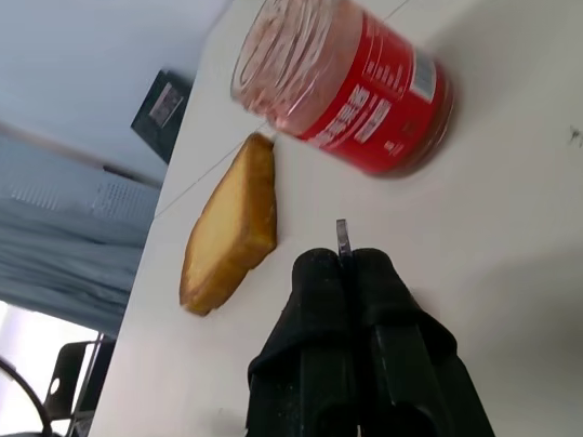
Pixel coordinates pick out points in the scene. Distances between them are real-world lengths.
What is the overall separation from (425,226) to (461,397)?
11.7cm

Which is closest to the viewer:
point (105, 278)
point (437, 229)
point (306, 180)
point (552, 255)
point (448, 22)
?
point (552, 255)

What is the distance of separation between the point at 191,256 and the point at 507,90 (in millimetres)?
283

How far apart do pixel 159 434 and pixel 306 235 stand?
232 mm

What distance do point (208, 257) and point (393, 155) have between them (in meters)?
0.19

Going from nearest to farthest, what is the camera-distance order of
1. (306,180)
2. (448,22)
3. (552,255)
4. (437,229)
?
(552,255) < (437,229) < (448,22) < (306,180)

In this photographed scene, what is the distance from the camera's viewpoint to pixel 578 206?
4.79 inches

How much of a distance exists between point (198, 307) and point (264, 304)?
0.09m

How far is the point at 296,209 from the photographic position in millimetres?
275

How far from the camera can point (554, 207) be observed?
128mm

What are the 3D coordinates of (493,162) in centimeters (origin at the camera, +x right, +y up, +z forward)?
(7.3, 2.0, 15.3)

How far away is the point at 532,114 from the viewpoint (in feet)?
0.48

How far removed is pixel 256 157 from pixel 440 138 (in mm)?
172

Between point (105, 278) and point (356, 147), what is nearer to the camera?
point (356, 147)

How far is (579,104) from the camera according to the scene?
0.13m

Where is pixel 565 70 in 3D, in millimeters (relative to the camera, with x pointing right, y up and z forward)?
(90, 49, 141)

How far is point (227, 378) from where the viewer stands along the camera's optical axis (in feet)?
0.91

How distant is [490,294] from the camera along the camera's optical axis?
5.33 inches

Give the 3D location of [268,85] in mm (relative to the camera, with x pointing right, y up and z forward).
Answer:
(-8, 48, 157)

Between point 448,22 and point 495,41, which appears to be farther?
point 448,22

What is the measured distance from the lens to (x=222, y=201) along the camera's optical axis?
13.67 inches

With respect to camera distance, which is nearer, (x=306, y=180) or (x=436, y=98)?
(x=436, y=98)

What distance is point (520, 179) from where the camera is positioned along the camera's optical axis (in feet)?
0.46
